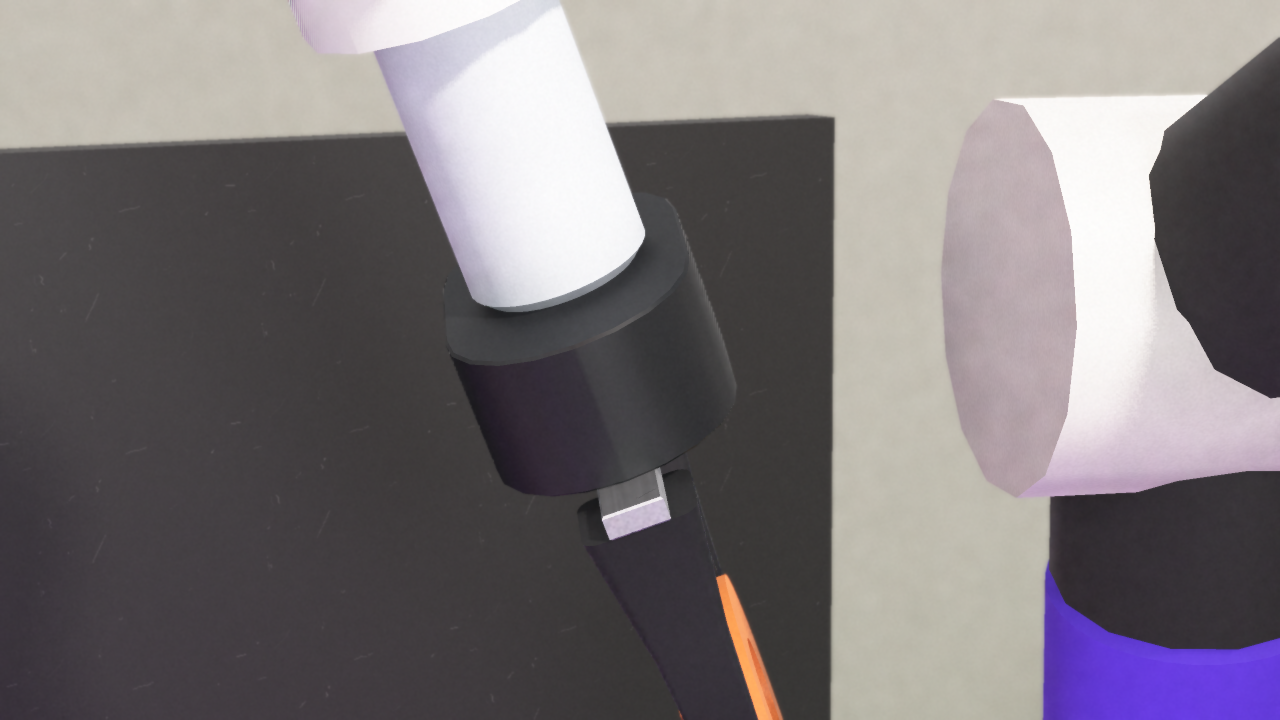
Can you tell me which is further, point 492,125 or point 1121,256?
point 492,125

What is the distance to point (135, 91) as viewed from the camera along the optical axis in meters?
3.241

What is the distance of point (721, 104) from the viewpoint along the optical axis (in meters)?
3.483

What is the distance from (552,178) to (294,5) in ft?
0.217

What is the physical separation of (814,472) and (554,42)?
0.571 meters

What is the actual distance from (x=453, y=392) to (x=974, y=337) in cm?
49.0

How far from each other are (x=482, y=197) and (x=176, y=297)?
1.405ft

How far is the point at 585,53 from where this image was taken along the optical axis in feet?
11.207

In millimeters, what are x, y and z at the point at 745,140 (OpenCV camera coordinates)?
(41, -85, 1163)

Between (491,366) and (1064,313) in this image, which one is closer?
(1064,313)

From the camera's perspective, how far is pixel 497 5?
0.620 metres

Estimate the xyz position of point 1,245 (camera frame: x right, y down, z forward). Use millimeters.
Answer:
(-217, -39, 1025)

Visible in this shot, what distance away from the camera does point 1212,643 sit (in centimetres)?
64.3

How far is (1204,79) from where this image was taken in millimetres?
3705

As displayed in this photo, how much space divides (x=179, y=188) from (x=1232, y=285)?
0.554 metres

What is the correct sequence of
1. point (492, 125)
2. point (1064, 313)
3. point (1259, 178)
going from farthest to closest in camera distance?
point (492, 125) > point (1064, 313) > point (1259, 178)

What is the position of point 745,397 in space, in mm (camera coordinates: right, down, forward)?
(41, 15, 1178)

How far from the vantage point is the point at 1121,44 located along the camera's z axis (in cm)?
365.8

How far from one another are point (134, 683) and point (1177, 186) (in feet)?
1.904

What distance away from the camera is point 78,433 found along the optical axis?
1.047 metres

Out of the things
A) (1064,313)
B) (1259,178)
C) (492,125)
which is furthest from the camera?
(492,125)

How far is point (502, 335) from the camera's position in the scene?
0.657m

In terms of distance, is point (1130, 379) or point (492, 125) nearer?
point (1130, 379)
